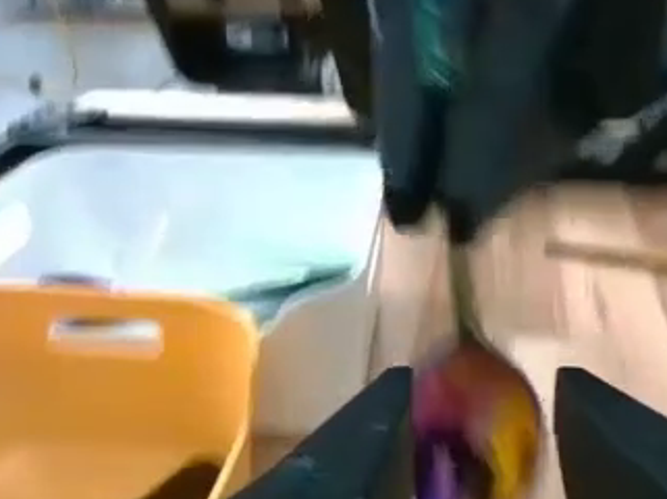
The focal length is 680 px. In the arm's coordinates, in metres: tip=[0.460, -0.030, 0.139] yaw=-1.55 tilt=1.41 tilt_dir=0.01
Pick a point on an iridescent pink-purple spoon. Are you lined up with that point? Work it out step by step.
Iridescent pink-purple spoon: pixel (476, 448)
Going straight down, the gripper lands at: (488, 450)
Offset right in the picture ≈ -0.002 m
Offset up in the picture ≈ 0.000 m
Picture right, in the arm's axes = (cos(yaw), sin(yaw)) = (cos(-1.55), sin(-1.55)) = (0.021, -1.000)
Picture up, in the arm's axes = (-sin(yaw), cos(yaw)) = (1.000, 0.021)
Move = offset right × picture right + offset up × picture up = -0.002 × (0.021, -1.000) + 0.000 × (1.000, 0.021) = (0.000, 0.002) m
Goal = tip + move = (0.460, -0.030) + (0.000, 0.002) = (0.460, -0.028) m
Length of the move = √(0.000² + 0.002²) = 0.002 m
Lined up (within 0.02 m)? 0.002 < 0.02, so yes
